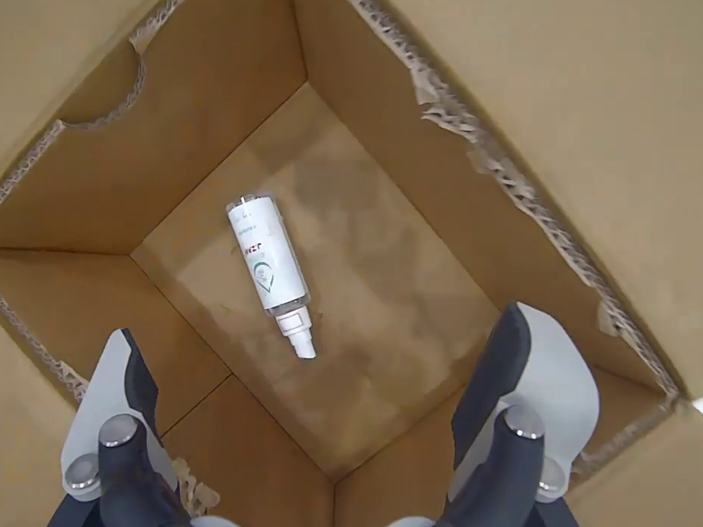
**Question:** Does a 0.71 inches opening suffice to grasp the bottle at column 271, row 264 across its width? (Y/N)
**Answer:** N

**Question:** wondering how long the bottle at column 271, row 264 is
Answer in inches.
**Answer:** 5.4

